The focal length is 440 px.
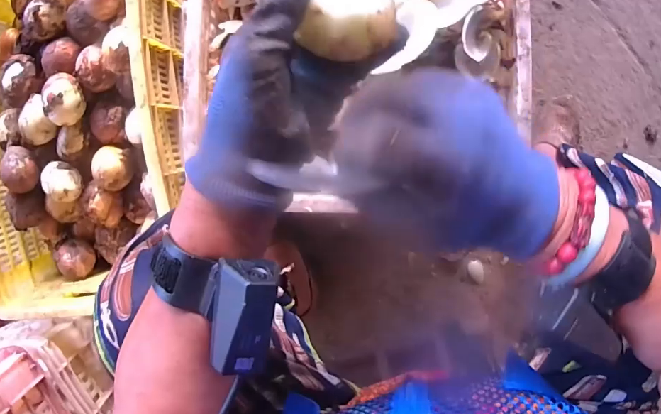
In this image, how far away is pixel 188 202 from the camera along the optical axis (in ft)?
0.804

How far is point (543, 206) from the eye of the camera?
0.713 ft

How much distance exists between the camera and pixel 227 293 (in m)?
0.220

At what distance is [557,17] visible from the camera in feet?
2.151

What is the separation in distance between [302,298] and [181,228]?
397mm

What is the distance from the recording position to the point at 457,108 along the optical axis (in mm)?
202

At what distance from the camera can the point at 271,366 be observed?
355 mm

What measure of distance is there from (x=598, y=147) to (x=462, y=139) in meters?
0.678

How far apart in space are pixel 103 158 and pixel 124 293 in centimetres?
31.0

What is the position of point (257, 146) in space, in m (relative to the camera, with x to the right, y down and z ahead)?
(-0.039, -0.031, 0.227)

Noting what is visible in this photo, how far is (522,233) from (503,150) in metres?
0.050

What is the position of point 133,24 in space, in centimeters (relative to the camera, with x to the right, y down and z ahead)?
(-22.4, -19.5, 41.9)

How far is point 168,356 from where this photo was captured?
24.8 centimetres

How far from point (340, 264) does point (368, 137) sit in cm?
54.0

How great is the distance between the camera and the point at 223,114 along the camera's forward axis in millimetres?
224

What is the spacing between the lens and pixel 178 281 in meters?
0.242

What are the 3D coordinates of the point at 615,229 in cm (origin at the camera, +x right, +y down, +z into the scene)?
(17.4, 1.7, 22.8)
